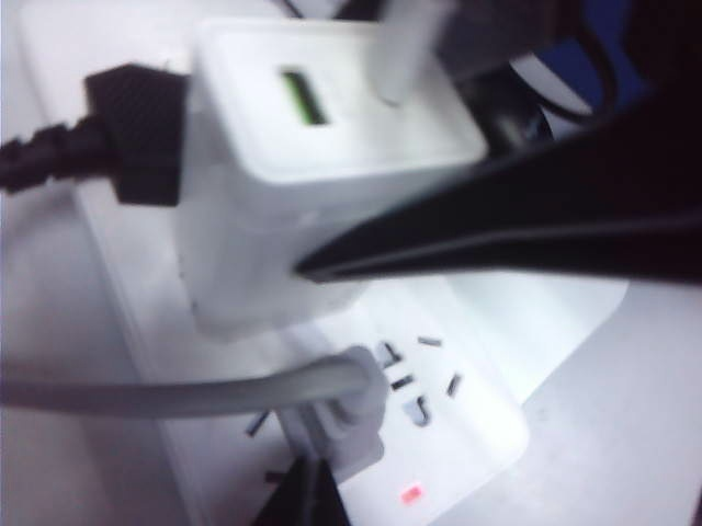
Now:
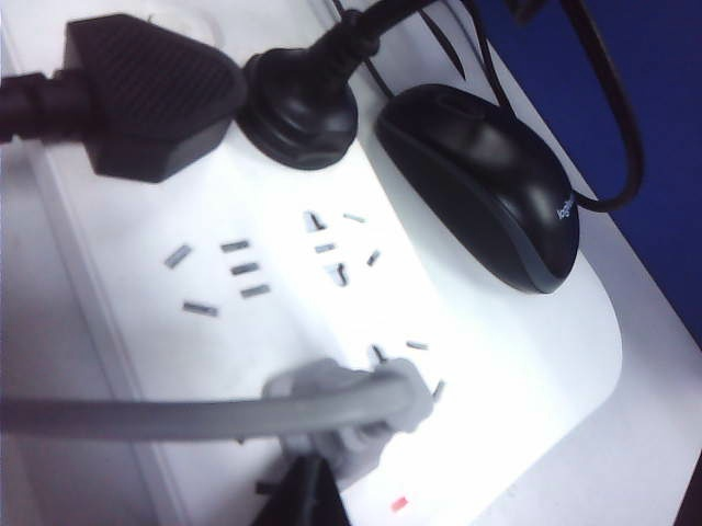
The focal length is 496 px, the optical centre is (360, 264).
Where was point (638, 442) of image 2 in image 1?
[679, 357]
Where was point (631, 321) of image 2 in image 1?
hidden
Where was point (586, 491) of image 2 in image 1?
[628, 414]
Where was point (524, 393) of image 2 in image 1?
[533, 329]
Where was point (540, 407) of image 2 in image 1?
[551, 339]
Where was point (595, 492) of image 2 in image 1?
[638, 414]
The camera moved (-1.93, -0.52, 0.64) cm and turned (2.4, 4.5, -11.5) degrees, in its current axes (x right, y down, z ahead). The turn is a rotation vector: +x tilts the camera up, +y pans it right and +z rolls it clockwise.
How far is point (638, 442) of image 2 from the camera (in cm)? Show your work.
Match in image 1: (679, 357)
Lens distortion: small
Corrected for the turn = (679, 357) rotated by (-2.4, -4.5, 11.5) degrees = (604, 430)
Parallax in x = 604 - 638 = -34 px
Pixels from centre = 604 - 360 = 244 px
Depth = (focal length × move right - pixels from centre × move ahead) / parallax = (496 × (-1.93) - 244 × 0.64) / (-34) = (-957.28 - 156.16) / (-34) = -1113.44 / (-34) = 32.7 cm
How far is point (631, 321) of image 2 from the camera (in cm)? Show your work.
Match in image 1: hidden, so can't triangulate
Depth ≈ 37.8 cm
